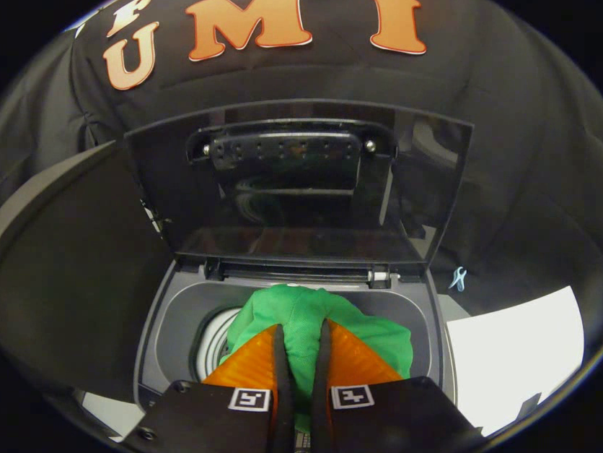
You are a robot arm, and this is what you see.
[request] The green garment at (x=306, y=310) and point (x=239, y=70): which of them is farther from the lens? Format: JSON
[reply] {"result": "point (x=239, y=70)"}
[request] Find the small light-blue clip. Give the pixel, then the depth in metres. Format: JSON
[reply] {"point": [458, 278], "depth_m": 0.981}
